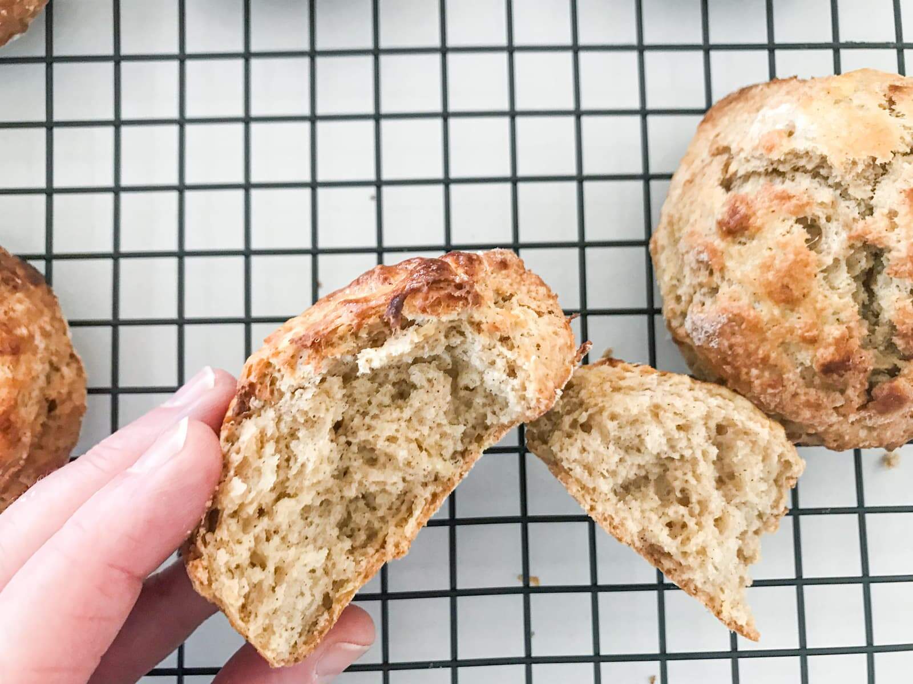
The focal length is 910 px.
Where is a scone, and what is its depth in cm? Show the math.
Location: (367, 432)
Opposite edges: (217, 604), (520, 261)
Apparent span = sqrt((520 - 217)**2 + (604 - 261)**2) = 458 px
True span ~ 8.3 cm
Depth = focal length * true span / apparent span = 910 * 8.3 / 458 = 16.5 cm
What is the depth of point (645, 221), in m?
0.224
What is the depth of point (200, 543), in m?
0.162
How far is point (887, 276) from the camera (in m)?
0.181
